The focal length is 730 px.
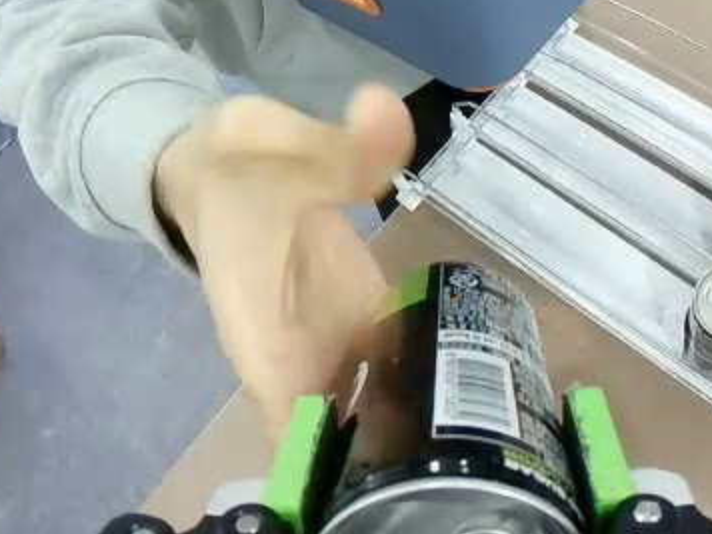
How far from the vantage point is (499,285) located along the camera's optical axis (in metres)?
0.185

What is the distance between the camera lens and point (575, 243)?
567 millimetres

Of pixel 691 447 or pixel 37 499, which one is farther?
pixel 37 499

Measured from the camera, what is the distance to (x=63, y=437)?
174.7cm

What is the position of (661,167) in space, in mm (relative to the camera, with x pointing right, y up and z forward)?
(257, 83, 565)

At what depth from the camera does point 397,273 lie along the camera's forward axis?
618mm

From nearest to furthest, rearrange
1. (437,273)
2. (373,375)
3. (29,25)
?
(373,375) → (437,273) → (29,25)

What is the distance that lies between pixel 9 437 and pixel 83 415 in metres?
0.279

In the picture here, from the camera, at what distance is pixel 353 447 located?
12.8 centimetres

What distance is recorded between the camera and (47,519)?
167.2 cm

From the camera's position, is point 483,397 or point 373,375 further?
point 373,375

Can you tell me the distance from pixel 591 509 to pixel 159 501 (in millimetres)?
582

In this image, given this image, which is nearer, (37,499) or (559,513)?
(559,513)

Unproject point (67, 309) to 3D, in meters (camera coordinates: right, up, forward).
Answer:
(-0.806, -0.126, 1.897)

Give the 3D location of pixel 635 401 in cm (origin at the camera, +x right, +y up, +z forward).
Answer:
(20.9, -10.5, 51.2)

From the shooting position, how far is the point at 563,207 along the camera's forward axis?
58.1cm

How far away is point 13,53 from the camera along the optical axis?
1.174ft

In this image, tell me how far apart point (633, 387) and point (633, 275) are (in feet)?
0.295

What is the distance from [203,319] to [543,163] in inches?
50.48

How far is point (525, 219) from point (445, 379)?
1.563 ft

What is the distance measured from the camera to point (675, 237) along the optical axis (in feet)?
1.764

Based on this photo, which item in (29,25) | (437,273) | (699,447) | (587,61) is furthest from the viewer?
(587,61)

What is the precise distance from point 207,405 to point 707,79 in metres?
1.361
